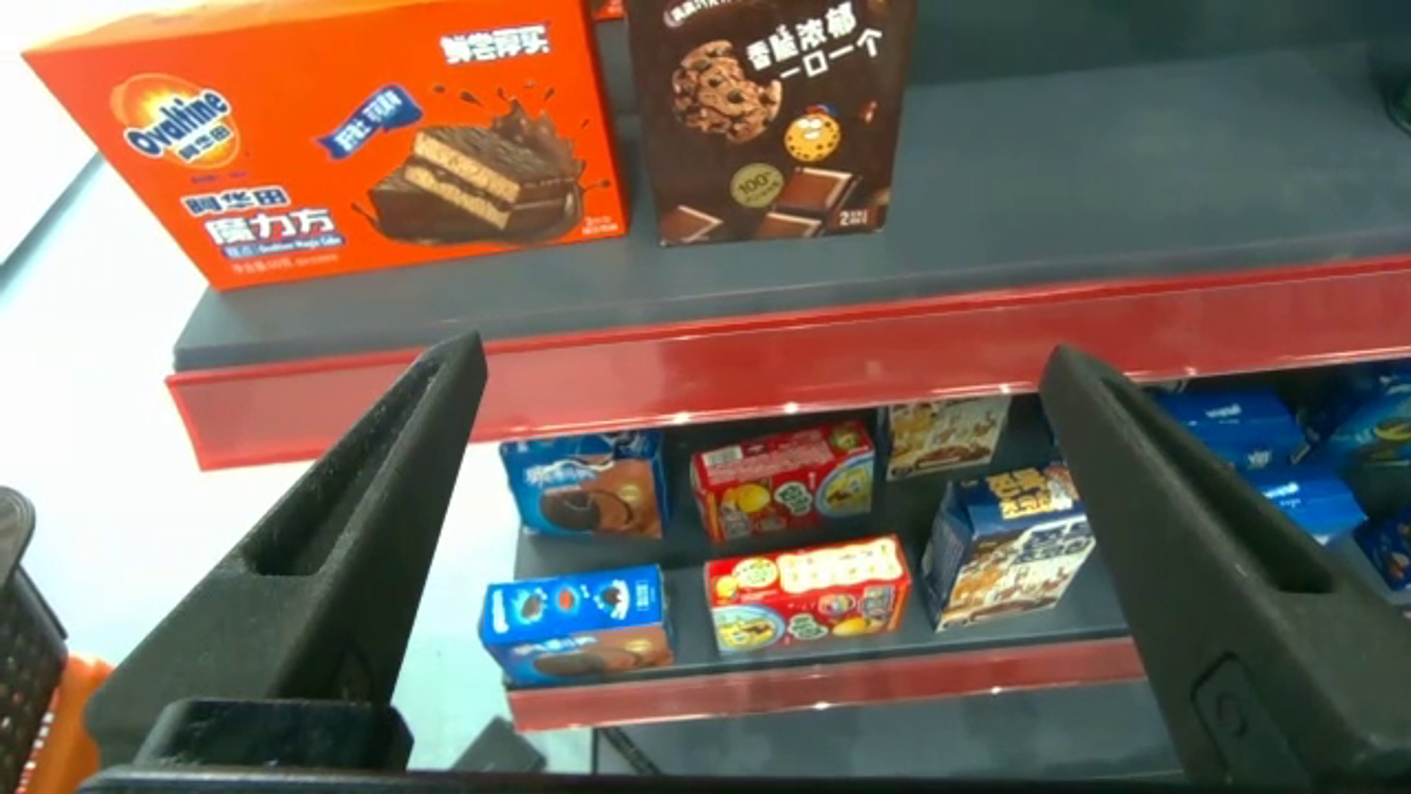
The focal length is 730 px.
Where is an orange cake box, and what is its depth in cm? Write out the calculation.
Location: (340, 135)
Edges: (110, 161), (602, 95)
Span in the image = sqrt((602 - 110)^2 + (161 - 95)^2) = 496 px
Physical span: about 11.5 cm
Distance from the camera = focal length * physical span / span in the image = 730 * 11.5 / 496 = 16.9 cm
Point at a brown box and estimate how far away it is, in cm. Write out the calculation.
Location: (772, 76)
Edges: (642, 122), (898, 122)
Span in the image = 898 - 642 = 256 px
Physical span: about 5.9 cm
Distance from the camera = focal length * physical span / span in the image = 730 * 5.9 / 256 = 16.8 cm
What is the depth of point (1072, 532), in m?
0.359
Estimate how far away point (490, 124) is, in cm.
16.6
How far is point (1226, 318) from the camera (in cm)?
18.1
